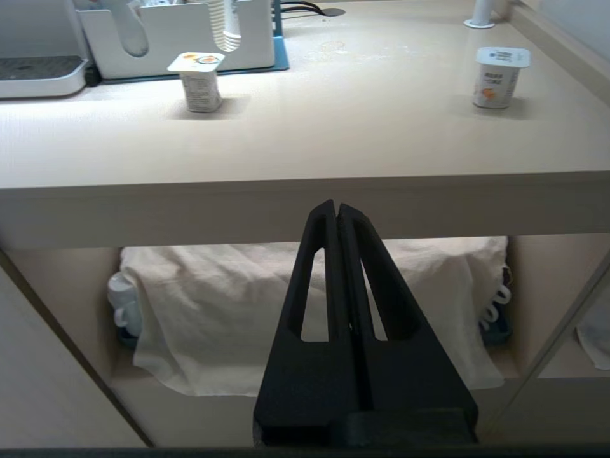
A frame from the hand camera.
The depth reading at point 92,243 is fifty-one centimetres.
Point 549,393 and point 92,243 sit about eighty-nine centimetres from each other.
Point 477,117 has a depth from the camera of fifty-four centimetres.
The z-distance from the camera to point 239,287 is seventy-eight centimetres.
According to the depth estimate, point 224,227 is fifty centimetres from the camera.
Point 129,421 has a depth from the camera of eighty-nine centimetres.
